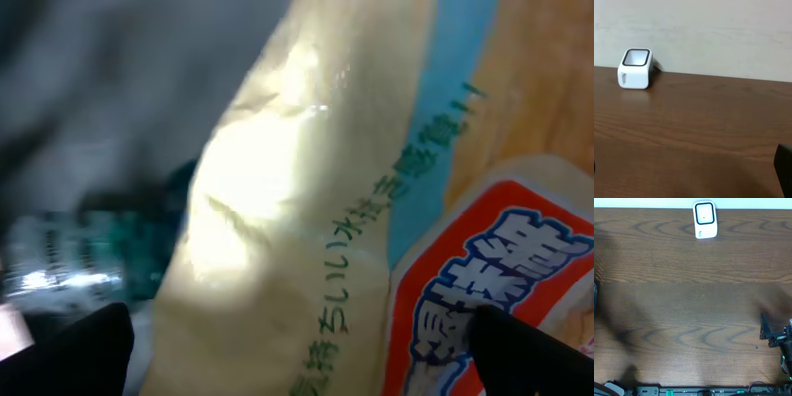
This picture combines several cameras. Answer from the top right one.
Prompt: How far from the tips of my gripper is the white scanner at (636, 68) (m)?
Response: roughly 0.414 meters

